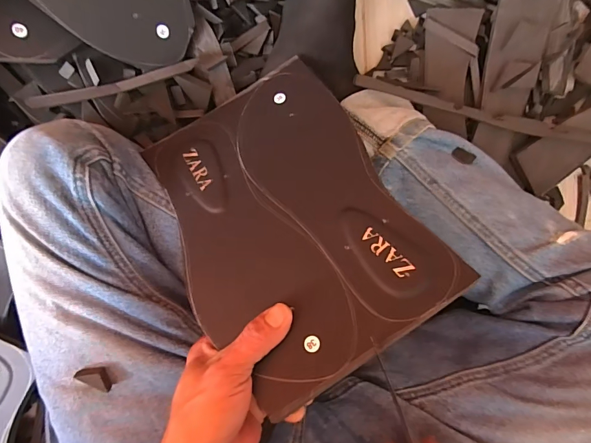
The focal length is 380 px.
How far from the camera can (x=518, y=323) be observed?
33.9cm

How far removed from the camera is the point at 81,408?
0.303m

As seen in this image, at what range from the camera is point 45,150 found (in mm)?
283

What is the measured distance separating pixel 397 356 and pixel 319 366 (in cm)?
17.1

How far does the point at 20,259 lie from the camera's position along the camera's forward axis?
0.293 metres

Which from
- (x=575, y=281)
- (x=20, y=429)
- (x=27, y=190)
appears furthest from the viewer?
(x=20, y=429)

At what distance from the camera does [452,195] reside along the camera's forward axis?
352mm

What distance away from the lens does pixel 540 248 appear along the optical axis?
1.088ft

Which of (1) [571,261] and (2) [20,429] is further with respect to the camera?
(2) [20,429]

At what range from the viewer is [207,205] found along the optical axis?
1.027ft

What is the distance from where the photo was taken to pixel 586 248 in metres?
0.333

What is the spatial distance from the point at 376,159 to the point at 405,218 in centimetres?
10.1

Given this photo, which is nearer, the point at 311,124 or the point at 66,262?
the point at 66,262

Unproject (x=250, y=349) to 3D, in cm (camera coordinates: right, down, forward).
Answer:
(-2.9, 8.2, 24.0)

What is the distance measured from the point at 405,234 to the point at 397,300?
0.049 metres

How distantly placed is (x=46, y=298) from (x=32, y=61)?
0.210 metres

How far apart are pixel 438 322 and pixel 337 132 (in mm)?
229

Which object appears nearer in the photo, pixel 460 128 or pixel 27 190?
pixel 27 190

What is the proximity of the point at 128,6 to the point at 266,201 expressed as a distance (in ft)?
0.716

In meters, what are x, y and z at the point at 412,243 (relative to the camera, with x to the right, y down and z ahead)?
(0.084, 0.016, 0.269)

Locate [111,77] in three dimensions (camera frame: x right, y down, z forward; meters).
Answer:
(-0.178, -0.140, 0.364)

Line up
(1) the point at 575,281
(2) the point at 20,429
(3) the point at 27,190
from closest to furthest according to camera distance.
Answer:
(3) the point at 27,190 → (1) the point at 575,281 → (2) the point at 20,429

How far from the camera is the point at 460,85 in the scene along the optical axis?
413 millimetres
